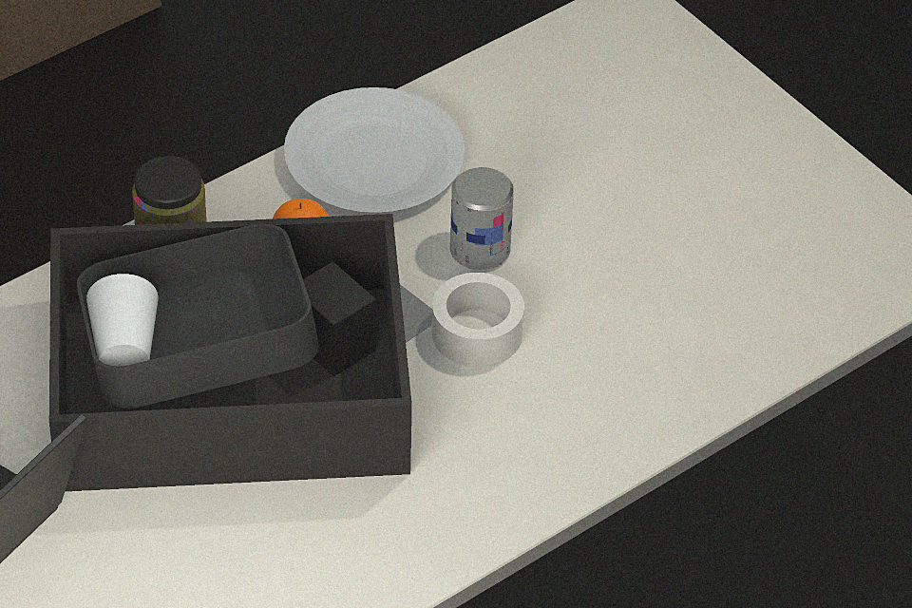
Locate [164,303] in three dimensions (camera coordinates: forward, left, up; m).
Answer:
(3.482, 0.338, 0.001)

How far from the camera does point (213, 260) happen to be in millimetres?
3502

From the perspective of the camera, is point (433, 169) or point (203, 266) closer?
point (203, 266)

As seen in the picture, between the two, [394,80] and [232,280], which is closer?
[232,280]

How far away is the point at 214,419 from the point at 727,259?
2.343 ft

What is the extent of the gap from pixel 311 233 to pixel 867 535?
126.7 cm

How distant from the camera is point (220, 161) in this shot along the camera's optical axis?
16.213ft

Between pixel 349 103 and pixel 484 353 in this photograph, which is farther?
pixel 349 103

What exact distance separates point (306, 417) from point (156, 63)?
1.887m

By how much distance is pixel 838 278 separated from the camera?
3642mm

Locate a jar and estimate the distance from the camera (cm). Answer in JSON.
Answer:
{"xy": [168, 192], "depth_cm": 356.7}

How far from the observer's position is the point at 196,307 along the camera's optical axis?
11.378 feet

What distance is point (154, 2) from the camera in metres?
5.180

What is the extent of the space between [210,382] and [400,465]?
0.781 ft

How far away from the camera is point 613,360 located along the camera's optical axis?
3.541 metres

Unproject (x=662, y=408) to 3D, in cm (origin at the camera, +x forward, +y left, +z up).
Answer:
(349.1, -24.1, -12.2)

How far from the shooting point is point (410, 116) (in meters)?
3.804

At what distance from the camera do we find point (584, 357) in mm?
3543
